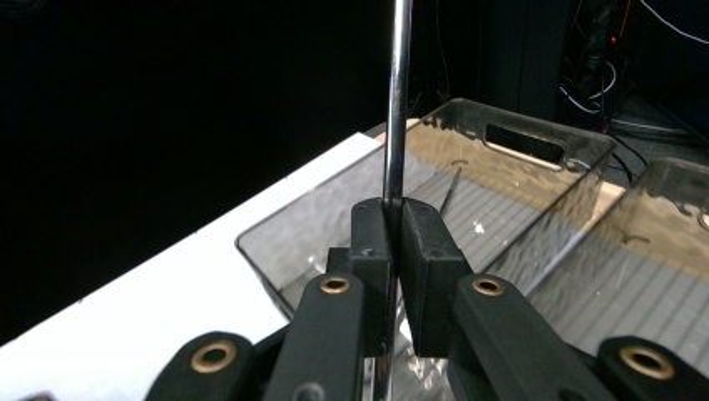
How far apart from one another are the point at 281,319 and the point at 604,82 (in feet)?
5.018

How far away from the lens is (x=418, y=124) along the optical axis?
357 mm

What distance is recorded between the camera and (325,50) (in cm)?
97.7

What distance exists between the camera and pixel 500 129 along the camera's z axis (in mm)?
359

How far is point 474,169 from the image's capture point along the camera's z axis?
1.289 feet

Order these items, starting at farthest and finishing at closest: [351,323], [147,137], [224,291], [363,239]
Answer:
[147,137] → [224,291] → [363,239] → [351,323]

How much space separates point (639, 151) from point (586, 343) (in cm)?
144.3

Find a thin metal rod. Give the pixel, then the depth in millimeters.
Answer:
(398, 101), 96 millimeters

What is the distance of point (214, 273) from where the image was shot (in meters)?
0.357

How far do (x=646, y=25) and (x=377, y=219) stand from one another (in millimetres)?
1649

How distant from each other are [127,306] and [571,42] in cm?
157.0

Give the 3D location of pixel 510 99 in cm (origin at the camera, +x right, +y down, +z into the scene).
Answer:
(54.0, -34.9, 124.9)

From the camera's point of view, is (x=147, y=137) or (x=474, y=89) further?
(x=474, y=89)

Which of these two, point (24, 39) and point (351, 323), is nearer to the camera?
point (351, 323)

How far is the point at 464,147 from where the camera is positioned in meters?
0.395

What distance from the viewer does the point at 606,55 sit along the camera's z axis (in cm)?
133.2

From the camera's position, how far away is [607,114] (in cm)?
137.3

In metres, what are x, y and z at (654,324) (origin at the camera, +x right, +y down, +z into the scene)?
(0.196, 0.081, 0.235)
